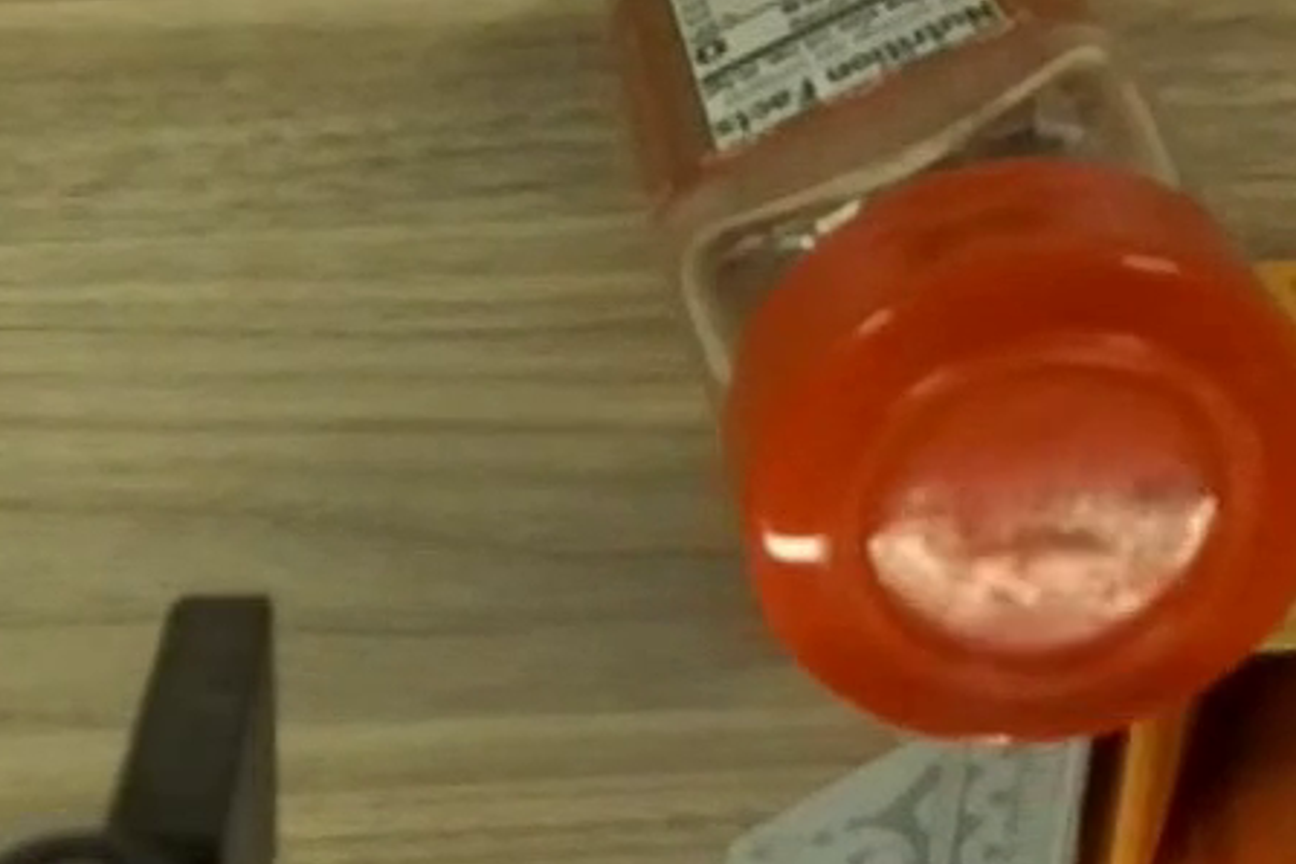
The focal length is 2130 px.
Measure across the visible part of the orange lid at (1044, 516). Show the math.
Actual span ≈ 4.6 cm
Edge pixels: (978, 167), (1086, 730)
Span in the image = √((1086 - 978)² + (730 - 167)²) = 573 px
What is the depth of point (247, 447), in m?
0.277
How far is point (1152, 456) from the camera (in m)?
0.155
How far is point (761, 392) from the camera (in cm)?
15.9
